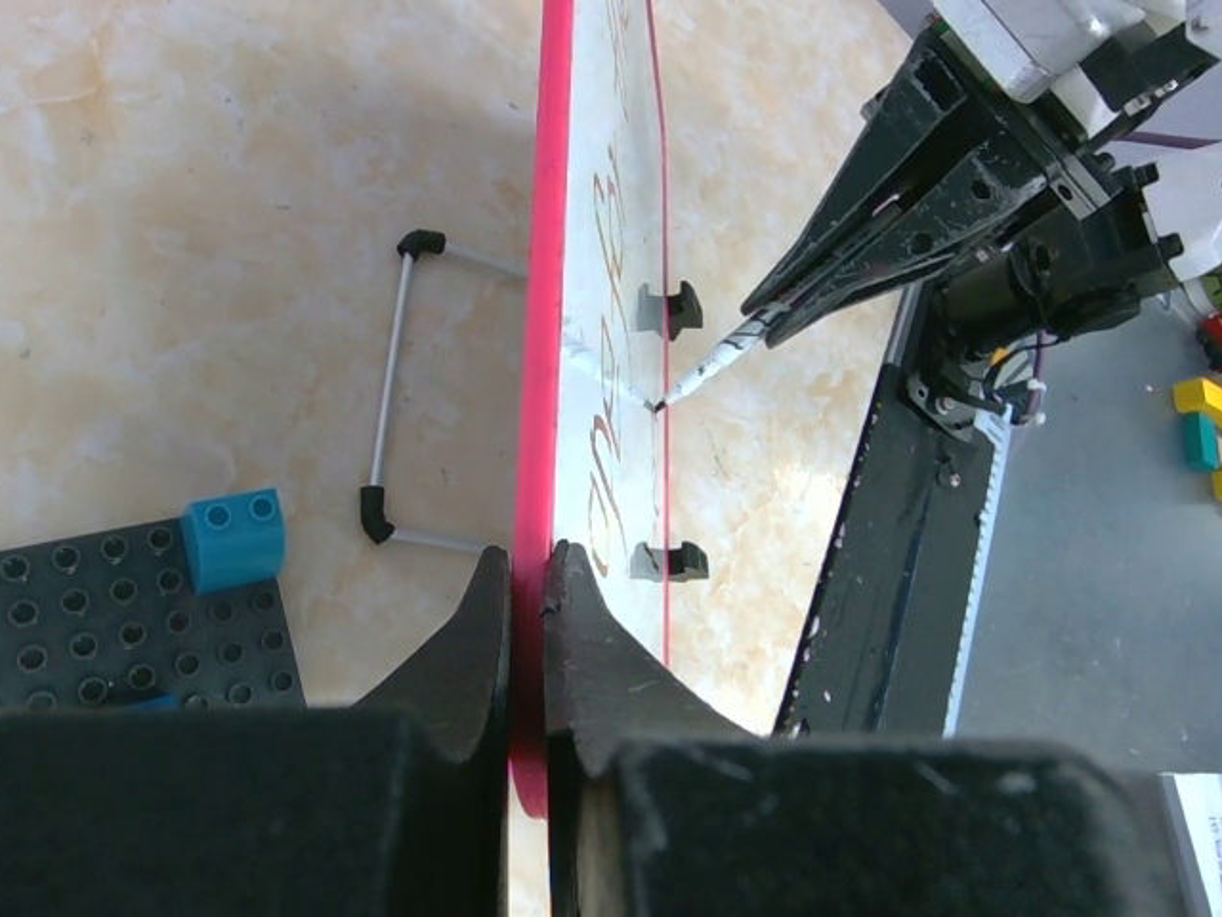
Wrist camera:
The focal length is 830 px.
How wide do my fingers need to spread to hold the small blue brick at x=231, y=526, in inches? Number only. 1.3
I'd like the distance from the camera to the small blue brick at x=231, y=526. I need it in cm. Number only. 29.8
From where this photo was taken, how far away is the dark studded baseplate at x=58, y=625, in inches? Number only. 11.4
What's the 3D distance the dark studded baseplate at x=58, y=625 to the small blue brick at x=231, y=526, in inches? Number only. 2.7
